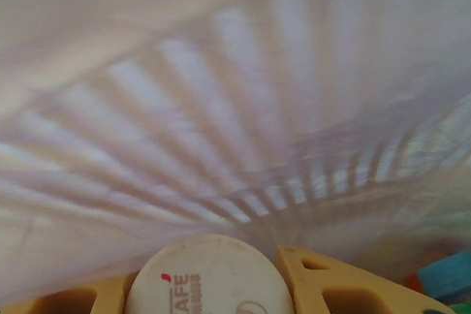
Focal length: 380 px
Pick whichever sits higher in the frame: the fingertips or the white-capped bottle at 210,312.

the fingertips

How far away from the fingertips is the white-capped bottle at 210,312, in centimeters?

2.9

